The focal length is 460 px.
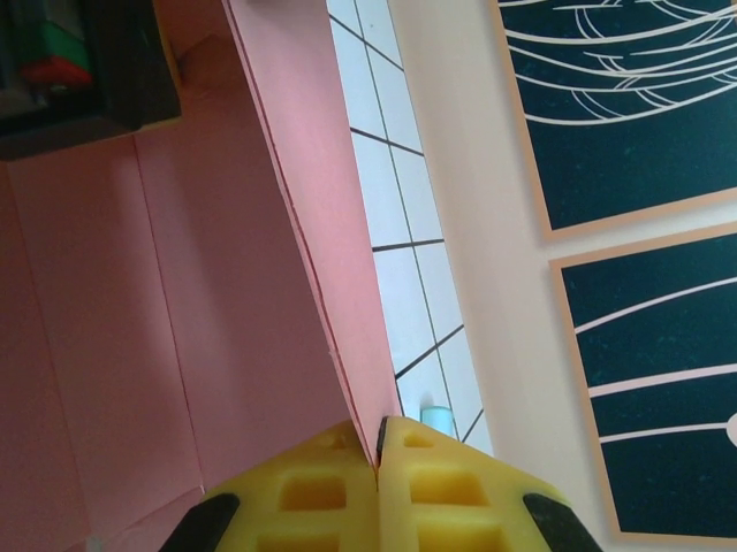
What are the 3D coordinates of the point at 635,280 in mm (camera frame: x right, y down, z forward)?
(281, -1, 476)

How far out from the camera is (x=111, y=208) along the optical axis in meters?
0.151

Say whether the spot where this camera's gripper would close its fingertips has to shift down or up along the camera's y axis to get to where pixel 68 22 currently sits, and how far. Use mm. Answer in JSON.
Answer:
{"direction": "up", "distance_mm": 68}

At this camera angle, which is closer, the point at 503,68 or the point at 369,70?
the point at 369,70

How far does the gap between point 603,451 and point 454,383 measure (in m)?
0.207

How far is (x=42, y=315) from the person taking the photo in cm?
14.1

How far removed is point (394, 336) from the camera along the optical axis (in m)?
0.358

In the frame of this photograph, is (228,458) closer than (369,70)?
Yes

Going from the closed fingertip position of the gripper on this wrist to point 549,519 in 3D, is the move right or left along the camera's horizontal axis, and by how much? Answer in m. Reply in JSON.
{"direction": "right", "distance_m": 0.021}

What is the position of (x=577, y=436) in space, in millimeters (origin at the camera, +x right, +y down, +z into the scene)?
(240, 178, 517)

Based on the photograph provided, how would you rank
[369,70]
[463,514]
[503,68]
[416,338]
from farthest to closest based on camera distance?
[503,68] → [369,70] → [416,338] → [463,514]

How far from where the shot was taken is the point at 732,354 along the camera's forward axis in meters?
0.446

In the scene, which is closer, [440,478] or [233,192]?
[440,478]

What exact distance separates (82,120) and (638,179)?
0.519 m

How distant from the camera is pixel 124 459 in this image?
5.98 inches

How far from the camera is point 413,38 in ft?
1.778

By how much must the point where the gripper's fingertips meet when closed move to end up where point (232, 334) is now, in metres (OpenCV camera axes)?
(-0.047, -0.017, 0.055)

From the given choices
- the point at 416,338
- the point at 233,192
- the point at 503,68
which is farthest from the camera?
the point at 503,68

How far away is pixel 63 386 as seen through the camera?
143 millimetres

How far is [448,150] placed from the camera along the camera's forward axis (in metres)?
0.540

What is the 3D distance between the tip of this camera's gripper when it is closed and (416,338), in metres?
0.308

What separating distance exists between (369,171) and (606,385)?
1.163ft

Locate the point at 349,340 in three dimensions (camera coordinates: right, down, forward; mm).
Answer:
(-3, 10, 75)

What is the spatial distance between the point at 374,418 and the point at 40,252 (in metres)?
0.123

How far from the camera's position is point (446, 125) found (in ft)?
1.772

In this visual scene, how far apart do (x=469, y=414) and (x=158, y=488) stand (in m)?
0.374

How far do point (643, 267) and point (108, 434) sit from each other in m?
0.497
